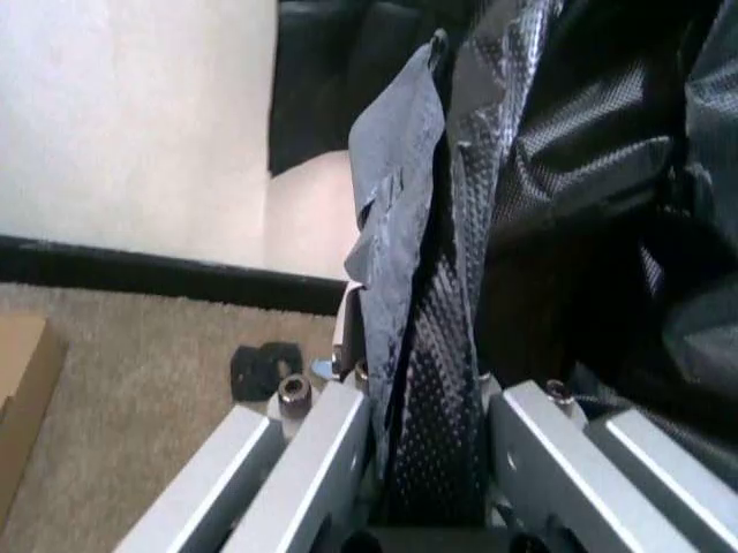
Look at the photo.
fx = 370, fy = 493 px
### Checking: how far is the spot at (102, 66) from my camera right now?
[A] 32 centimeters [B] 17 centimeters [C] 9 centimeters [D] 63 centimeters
A

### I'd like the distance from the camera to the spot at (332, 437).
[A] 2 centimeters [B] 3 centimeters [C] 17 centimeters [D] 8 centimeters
D

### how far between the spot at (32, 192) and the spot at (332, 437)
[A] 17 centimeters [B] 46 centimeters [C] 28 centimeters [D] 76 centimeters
B

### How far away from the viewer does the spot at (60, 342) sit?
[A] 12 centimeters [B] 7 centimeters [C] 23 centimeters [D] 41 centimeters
D

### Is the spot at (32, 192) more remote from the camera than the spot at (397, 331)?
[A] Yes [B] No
A

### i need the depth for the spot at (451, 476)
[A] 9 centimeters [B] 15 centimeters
A

